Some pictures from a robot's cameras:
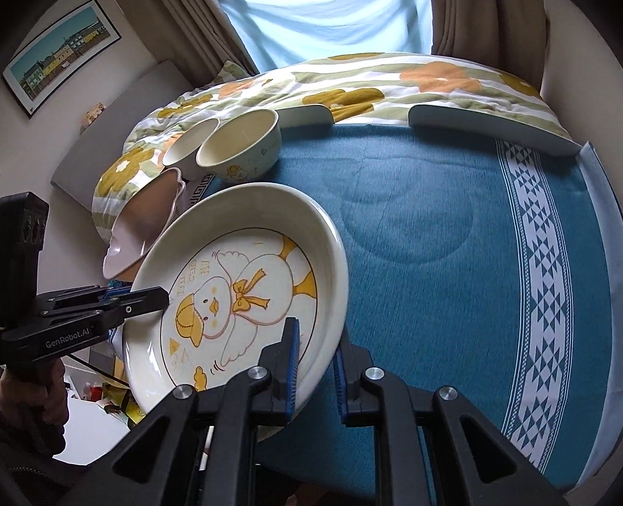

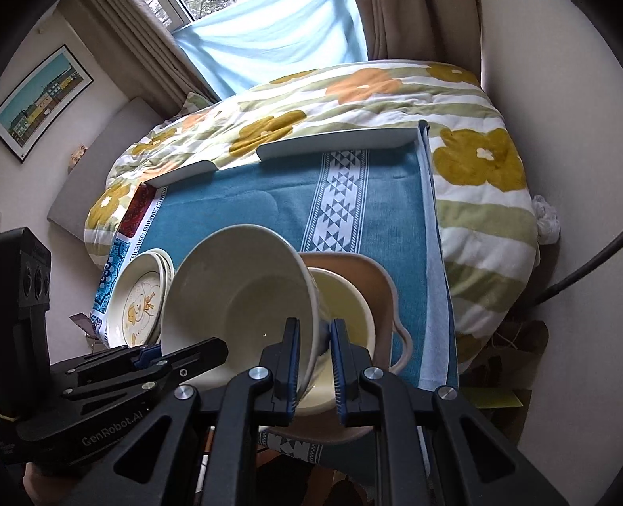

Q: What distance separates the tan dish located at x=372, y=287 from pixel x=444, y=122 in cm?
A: 60.5
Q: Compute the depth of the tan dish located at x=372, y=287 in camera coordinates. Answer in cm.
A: 17.2
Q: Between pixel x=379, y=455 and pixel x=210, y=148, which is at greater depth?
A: pixel x=210, y=148
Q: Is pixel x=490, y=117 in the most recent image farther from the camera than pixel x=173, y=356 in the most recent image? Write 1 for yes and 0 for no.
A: 1
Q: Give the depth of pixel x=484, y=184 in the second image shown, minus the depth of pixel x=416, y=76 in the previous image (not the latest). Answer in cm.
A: -20.2
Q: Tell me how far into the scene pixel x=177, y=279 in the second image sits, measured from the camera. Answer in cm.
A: 13.9
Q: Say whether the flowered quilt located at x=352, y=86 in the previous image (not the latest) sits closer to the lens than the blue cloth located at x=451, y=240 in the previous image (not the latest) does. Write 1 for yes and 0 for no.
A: 0
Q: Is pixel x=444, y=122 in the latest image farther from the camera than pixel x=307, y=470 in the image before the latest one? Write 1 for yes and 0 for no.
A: 1
